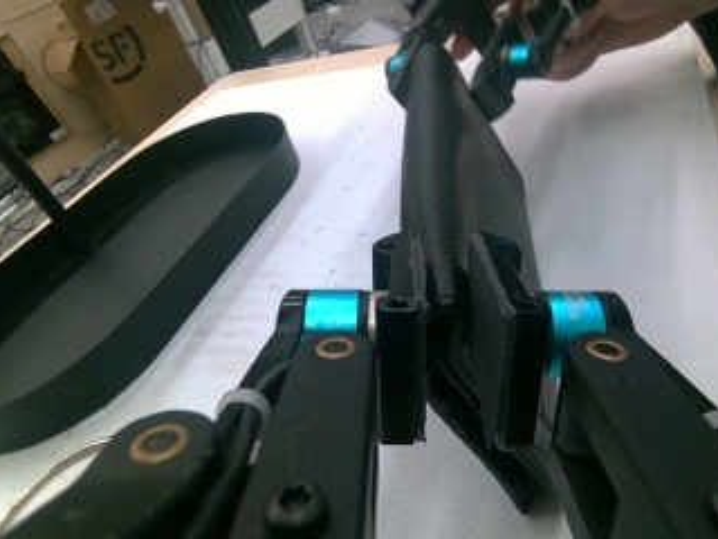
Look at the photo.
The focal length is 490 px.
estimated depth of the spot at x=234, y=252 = 317 mm
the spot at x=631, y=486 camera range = 52 mm
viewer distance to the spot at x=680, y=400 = 59 mm
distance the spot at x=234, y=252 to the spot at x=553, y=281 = 195 mm
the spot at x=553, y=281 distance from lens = 220 mm
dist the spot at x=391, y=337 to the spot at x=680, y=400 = 43 mm
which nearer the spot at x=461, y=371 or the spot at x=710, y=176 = the spot at x=461, y=371
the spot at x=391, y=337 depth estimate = 83 mm
